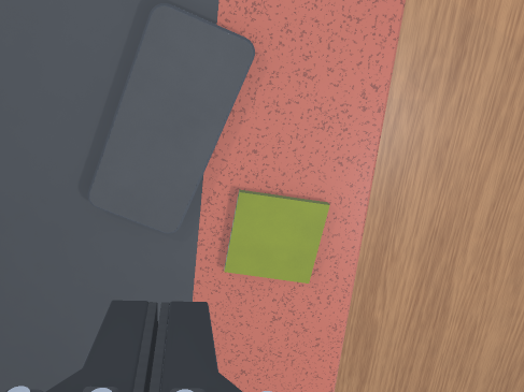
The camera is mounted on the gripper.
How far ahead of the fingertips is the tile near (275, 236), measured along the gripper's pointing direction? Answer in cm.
23
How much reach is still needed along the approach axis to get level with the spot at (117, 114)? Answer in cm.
24
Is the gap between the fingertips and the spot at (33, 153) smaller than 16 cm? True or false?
false
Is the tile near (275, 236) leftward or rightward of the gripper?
right
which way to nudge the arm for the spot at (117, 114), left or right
left
